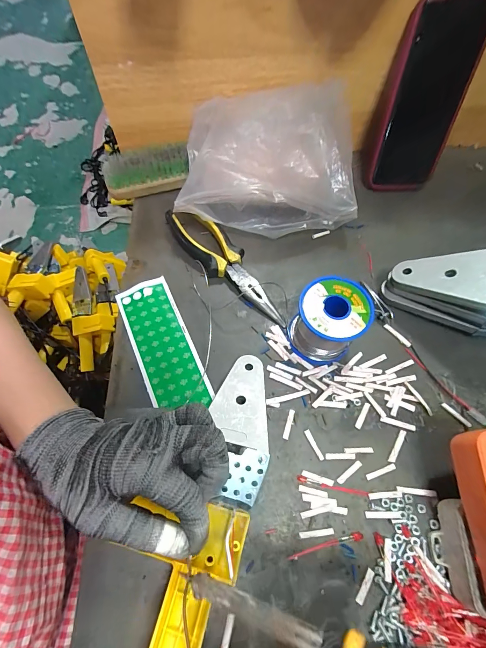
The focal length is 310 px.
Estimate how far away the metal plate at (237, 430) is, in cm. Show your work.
Edge pixels: (239, 357), (250, 508)
Actual size across the view ≈ 13.9 cm
Size in pixels = √((250 − 239)² + (508 − 357)²) = 151 px
Distance = focal length × actual size / size in pixels = 310 × 13.9 / 151 = 28.5 cm
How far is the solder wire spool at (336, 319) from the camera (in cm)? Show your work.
Edge pixels: (331, 275), (331, 362)
Actual size across the view ≈ 8.6 cm
Size in pixels = 362 − 275 = 87 px
Distance = focal length × actual size / size in pixels = 310 × 8.6 / 87 = 30.6 cm
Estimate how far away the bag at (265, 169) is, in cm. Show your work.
Edge pixels: (174, 203), (357, 203)
Actual size across the view ≈ 21.5 cm
Size in pixels = 357 − 174 = 183 px
Distance = focal length × actual size / size in pixels = 310 × 21.5 / 183 = 36.4 cm
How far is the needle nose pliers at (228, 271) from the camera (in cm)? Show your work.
Edge pixels: (169, 211), (286, 328)
Actual size across the view ≈ 19.2 cm
Size in pixels = √((286 − 169)² + (328 − 211)²) = 165 px
Distance = focal length × actual size / size in pixels = 310 × 19.2 / 165 = 36.1 cm
